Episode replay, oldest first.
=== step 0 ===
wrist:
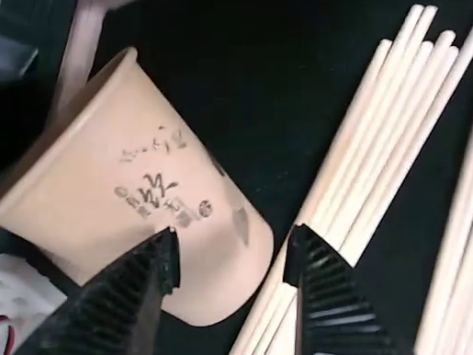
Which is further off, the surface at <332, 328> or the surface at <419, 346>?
The surface at <419, 346>.
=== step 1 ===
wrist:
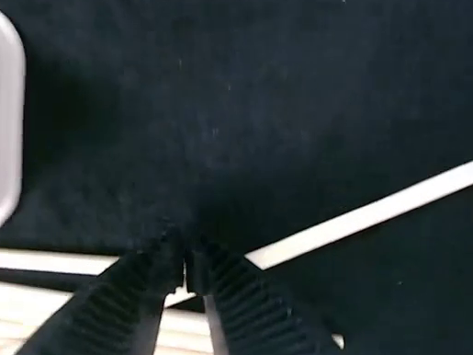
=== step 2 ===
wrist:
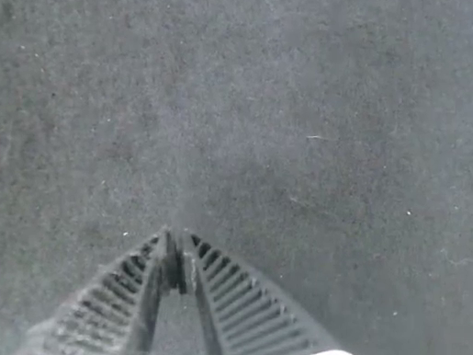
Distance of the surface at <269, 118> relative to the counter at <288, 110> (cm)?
0.8 centimetres.
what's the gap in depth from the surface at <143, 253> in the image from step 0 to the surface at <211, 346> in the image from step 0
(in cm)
9.6 centimetres.
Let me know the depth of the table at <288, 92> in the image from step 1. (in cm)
12.1 centimetres.
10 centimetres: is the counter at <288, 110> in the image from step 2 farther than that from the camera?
Yep.
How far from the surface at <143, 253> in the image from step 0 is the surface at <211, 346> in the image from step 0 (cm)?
11.7 centimetres.
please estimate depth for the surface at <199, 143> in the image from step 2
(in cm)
16.0 centimetres.
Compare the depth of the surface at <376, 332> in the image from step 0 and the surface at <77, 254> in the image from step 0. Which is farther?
The surface at <77, 254> in the image from step 0.
